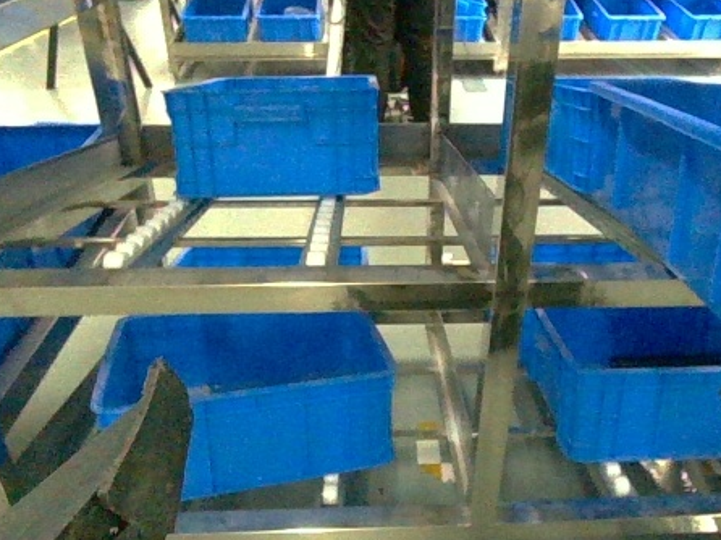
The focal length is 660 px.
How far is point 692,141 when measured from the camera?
0.619 m

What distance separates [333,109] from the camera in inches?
37.97

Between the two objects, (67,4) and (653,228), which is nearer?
(653,228)

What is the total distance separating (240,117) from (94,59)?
477 mm

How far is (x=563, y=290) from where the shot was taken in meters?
0.701

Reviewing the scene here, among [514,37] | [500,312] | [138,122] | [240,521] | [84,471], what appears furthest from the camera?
[138,122]

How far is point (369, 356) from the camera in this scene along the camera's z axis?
1.132 meters

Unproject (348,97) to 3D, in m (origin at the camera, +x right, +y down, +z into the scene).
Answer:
(-0.016, -0.255, 0.970)

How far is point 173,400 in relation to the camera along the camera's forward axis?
0.316 feet

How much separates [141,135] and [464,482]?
922mm

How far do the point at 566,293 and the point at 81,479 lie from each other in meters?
0.674

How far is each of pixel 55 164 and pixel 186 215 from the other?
254 mm

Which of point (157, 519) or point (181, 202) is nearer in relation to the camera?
point (157, 519)

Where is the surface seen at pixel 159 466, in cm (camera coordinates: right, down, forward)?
(-2.7, 2.6, 9.0)

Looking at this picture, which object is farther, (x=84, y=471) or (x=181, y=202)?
(x=181, y=202)

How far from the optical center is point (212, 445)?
938 millimetres

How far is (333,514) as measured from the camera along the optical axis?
957 millimetres

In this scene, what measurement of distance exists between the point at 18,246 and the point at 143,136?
0.488 m

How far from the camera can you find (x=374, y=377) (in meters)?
0.957

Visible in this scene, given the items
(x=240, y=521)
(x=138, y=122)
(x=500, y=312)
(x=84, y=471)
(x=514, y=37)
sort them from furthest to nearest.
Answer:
(x=138, y=122), (x=240, y=521), (x=500, y=312), (x=514, y=37), (x=84, y=471)

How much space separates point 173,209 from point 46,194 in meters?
0.236

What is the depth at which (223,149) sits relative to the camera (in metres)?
0.984

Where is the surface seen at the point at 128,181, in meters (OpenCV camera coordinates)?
(-0.440, -0.170, 1.288)
